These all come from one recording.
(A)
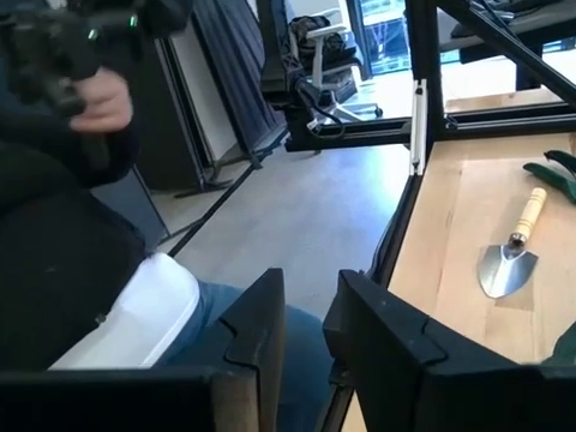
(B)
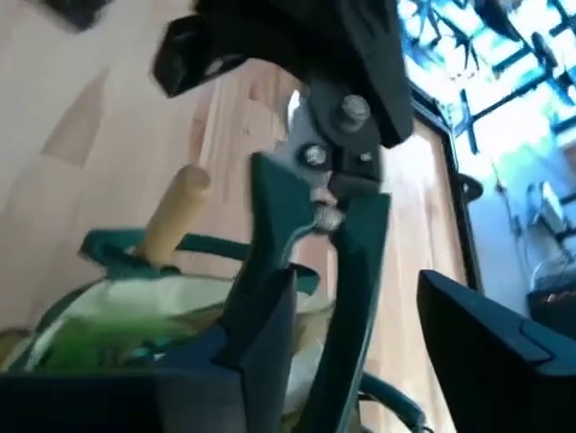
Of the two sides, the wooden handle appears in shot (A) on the right.
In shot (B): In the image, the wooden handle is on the left.
